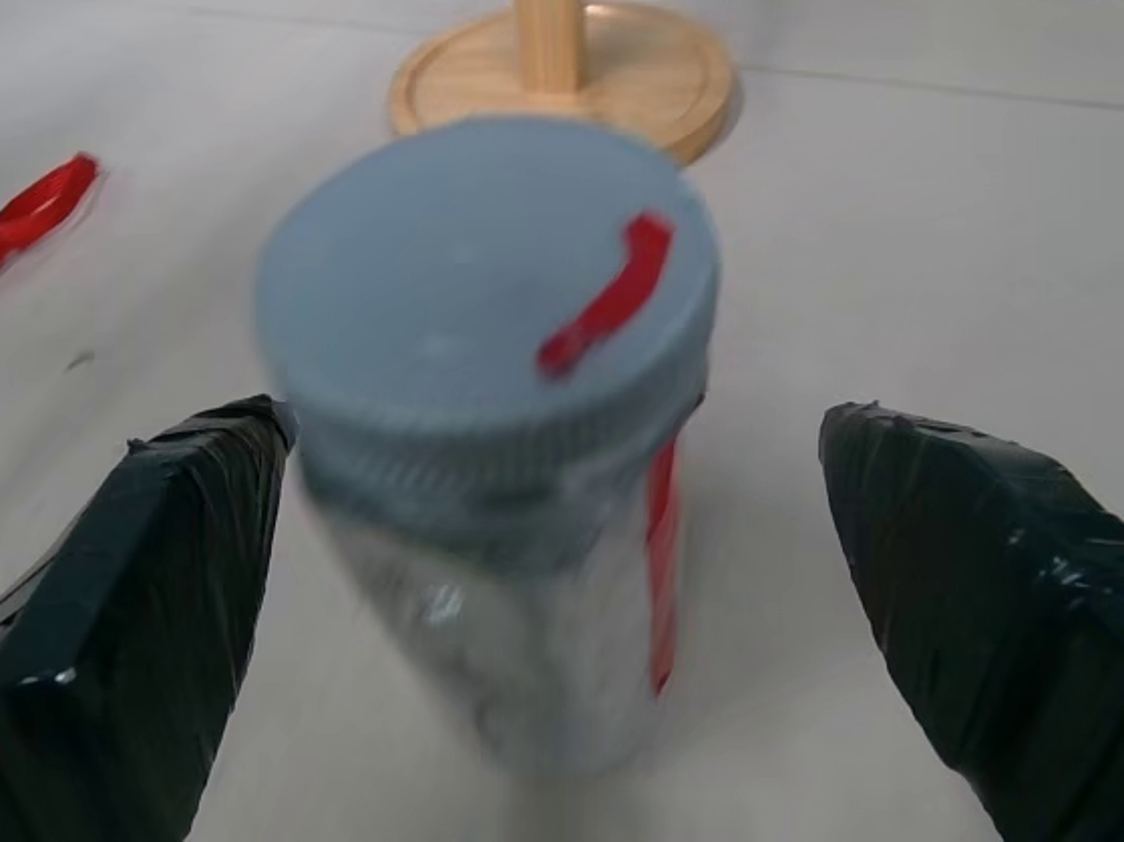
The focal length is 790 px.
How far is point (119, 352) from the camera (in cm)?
22.7
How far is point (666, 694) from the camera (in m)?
0.14
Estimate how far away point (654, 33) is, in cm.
29.0
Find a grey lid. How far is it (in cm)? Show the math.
Pixel: (415, 284)
Opposite edges: (271, 368), (714, 241)
Size in the image = √((714 - 271)² + (368 - 241)²) = 461 px
True size ≈ 5.0 cm
Depth = focal length · true size / size in the image = 790 · 5.0 / 461 = 8.6 cm
